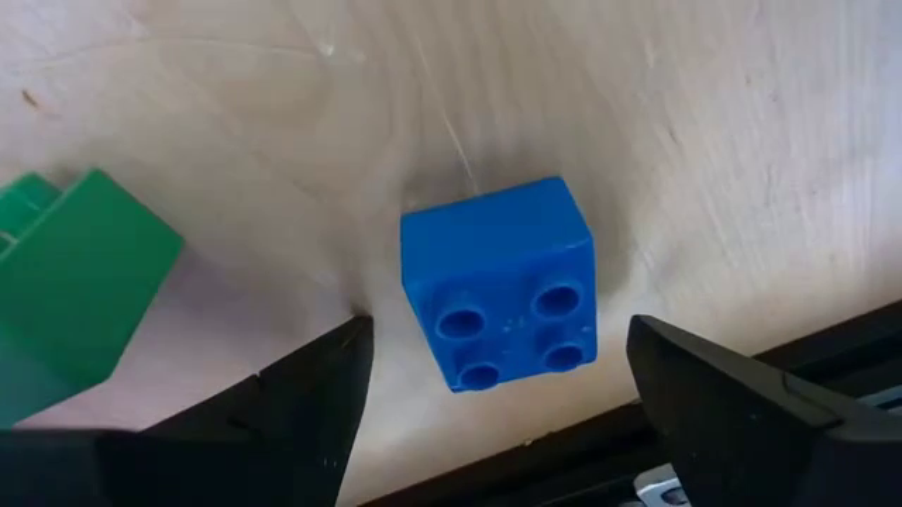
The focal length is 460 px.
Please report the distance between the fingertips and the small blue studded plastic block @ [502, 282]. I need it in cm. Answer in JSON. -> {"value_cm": 3.3}
